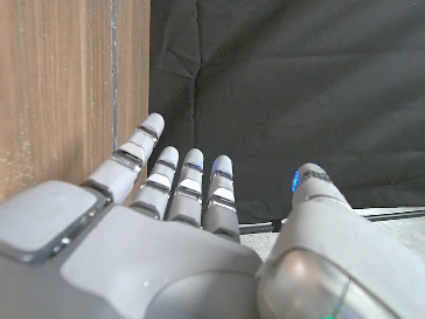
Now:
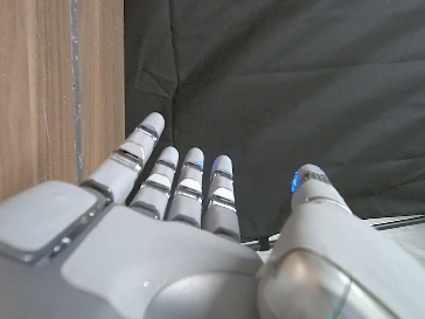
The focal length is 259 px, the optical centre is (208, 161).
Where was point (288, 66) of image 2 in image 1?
[315, 50]
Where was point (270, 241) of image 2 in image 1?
[282, 224]
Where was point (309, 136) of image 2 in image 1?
[330, 123]
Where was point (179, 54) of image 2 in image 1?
[204, 34]
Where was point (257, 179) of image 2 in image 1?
[274, 163]
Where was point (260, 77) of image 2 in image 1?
[285, 61]
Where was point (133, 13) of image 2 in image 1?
out of view
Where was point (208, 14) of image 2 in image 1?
out of view
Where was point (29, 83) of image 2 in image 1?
[81, 74]
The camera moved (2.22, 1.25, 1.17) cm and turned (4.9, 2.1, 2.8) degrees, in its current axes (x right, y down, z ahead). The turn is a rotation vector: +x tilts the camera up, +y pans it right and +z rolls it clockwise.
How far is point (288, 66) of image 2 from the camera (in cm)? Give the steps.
Same point in image 1: (315, 50)
Lens distortion: small, but non-square pixels can throw off triangulation
Depth ≈ 59.5 cm
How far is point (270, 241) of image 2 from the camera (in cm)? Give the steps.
Same point in image 1: (282, 224)
Lens distortion: small, but non-square pixels can throw off triangulation
Depth ≈ 64.9 cm
